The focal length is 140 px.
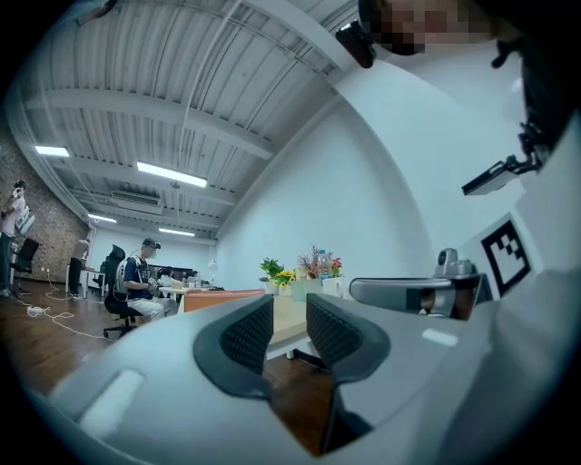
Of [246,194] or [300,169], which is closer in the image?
[300,169]

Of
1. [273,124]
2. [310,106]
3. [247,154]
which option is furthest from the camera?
[247,154]

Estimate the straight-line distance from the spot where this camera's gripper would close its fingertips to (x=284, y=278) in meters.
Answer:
0.771

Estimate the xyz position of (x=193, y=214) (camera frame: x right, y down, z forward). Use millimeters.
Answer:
(-3313, -507, 4117)

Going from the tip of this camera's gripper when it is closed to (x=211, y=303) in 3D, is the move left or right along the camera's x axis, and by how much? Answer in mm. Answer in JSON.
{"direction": "left", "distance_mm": 241}

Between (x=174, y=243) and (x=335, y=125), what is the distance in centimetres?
588.7

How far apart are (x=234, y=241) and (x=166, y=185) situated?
81.05 inches

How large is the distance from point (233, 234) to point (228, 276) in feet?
3.717

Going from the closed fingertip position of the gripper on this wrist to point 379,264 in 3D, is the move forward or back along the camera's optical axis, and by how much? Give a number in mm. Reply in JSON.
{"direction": "forward", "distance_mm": 769}

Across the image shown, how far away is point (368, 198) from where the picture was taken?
1.003 meters

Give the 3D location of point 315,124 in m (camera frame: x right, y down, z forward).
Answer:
(0.339, -1.416, 1.566)

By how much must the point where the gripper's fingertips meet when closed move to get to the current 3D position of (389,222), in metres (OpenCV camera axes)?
(0.710, -0.107, 0.749)

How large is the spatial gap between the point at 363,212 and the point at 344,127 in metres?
0.991

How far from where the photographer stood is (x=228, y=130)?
160.0 centimetres

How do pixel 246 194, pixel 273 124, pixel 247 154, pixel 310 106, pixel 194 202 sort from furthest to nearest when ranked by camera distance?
pixel 194 202 > pixel 246 194 > pixel 247 154 > pixel 273 124 > pixel 310 106

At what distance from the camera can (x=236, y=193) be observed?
3.426 m

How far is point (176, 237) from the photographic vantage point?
4.243m

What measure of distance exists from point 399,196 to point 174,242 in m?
6.180

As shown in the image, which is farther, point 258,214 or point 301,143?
point 258,214

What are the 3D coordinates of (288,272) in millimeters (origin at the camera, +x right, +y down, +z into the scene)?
(-14, 282, 862)

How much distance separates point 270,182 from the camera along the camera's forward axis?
231.0 cm

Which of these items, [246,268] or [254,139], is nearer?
[254,139]

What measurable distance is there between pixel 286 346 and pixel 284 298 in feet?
1.610

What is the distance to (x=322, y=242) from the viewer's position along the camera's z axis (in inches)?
51.41

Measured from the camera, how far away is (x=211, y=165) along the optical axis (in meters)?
2.444

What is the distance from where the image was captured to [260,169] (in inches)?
95.59

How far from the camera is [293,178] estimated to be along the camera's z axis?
1.803 metres
